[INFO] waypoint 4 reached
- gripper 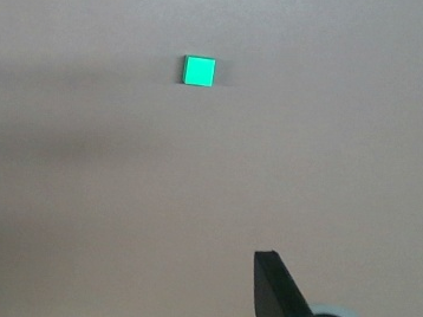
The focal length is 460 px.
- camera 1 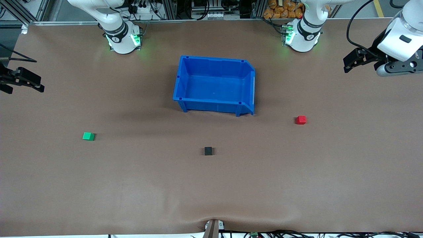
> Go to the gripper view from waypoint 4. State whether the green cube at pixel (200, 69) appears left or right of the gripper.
right
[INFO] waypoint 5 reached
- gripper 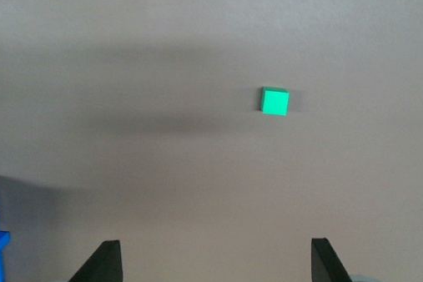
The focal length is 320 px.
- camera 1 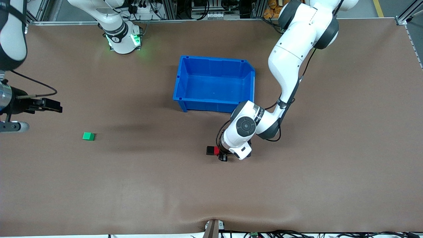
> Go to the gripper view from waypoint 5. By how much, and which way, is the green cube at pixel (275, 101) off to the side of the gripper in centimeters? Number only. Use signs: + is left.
-6.8
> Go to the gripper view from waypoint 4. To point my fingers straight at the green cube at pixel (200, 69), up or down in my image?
up
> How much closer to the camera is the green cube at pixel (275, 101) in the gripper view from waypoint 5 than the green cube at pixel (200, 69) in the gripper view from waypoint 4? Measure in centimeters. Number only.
10.8
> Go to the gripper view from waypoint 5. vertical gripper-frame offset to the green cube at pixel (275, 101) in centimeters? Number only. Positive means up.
6.0
